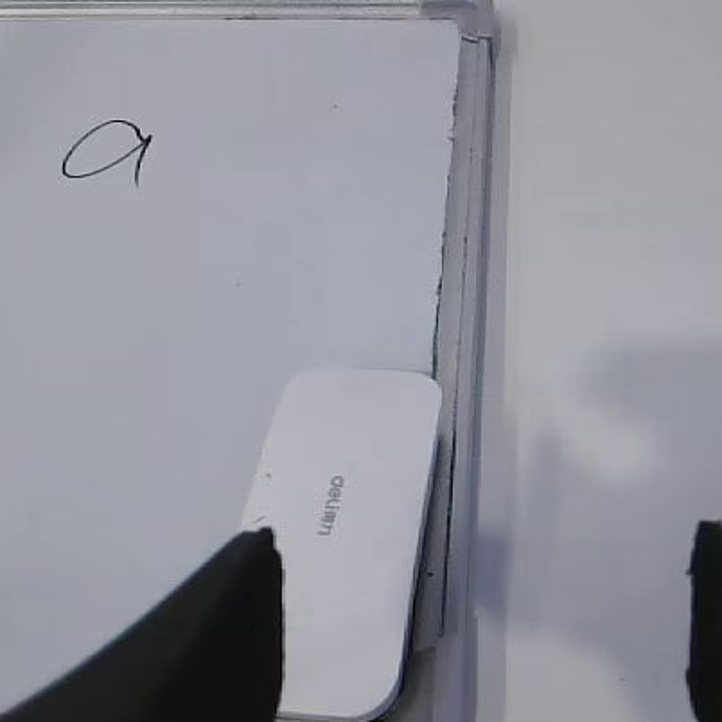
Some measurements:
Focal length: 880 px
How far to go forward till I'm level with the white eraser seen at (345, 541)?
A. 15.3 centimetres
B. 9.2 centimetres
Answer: A
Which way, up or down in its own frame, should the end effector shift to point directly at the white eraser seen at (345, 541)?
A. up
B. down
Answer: B
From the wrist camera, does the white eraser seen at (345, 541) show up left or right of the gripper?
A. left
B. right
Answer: A
